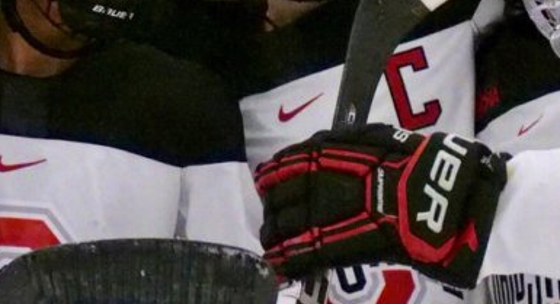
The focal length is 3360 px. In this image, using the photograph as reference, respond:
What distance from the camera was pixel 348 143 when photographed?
129 inches

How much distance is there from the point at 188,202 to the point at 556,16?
857mm

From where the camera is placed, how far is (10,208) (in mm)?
4446

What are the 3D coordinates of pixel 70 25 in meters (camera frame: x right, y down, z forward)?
(-0.28, -0.17, 4.46)

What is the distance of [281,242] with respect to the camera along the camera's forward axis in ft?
10.8

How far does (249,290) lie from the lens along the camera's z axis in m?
3.11

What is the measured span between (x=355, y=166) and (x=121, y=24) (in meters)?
1.29

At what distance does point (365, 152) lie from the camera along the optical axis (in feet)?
10.7

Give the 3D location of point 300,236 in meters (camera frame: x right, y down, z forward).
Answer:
(0.02, 0.08, 3.26)

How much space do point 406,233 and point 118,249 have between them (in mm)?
274

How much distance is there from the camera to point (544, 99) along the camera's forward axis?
180 inches

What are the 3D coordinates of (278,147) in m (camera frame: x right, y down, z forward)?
(0.00, -0.01, 4.74)

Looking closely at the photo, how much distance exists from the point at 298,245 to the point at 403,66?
1.44 metres

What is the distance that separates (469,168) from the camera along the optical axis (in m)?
3.22

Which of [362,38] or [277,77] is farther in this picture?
[277,77]

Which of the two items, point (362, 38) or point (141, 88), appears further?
point (141, 88)

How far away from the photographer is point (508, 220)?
128 inches

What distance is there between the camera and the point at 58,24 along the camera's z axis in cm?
449

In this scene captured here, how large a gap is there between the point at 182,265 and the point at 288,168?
20cm

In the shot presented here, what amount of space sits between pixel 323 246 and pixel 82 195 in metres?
1.27

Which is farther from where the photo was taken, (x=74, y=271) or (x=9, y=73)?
(x=9, y=73)
